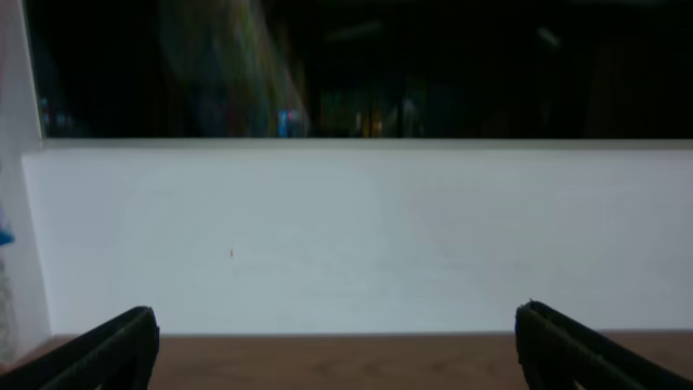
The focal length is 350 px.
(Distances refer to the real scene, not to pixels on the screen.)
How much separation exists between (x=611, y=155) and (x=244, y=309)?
0.77m

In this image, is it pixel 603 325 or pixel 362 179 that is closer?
pixel 362 179

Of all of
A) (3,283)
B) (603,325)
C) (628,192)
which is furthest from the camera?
(603,325)

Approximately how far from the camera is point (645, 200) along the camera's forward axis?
69.0 cm

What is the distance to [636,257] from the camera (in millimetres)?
713

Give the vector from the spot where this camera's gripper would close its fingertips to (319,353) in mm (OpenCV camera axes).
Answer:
(-54, 253, 558)

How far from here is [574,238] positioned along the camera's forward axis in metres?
0.70

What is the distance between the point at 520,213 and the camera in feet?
2.22

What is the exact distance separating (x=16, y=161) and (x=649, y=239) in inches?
47.57

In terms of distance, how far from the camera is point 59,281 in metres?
0.66

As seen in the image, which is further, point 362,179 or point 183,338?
point 183,338

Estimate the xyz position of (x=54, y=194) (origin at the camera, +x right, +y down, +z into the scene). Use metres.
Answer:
(-0.534, -0.009, 0.630)

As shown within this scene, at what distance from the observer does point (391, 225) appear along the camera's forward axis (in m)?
0.67

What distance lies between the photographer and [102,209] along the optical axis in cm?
63.9

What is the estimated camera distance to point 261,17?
0.64 meters

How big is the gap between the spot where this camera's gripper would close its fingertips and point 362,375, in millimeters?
566

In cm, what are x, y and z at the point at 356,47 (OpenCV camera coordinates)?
(1.4, -28.5, 65.7)

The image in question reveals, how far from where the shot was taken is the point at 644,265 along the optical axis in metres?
0.72

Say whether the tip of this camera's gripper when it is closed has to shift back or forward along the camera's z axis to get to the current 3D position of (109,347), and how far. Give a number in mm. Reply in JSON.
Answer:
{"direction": "back", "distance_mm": 19}

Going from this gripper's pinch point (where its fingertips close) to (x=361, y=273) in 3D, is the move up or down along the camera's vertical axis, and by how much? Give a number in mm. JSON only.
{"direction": "down", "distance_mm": 110}

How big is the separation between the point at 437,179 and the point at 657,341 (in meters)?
0.56

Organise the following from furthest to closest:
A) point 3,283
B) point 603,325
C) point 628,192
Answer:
point 603,325 → point 628,192 → point 3,283

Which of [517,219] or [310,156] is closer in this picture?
[310,156]

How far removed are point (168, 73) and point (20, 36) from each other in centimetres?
24.8

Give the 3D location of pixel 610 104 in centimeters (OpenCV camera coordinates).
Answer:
(52.5, -19.1, 70.1)

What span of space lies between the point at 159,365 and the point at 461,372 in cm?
52.8

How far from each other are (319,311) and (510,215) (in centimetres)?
41.6
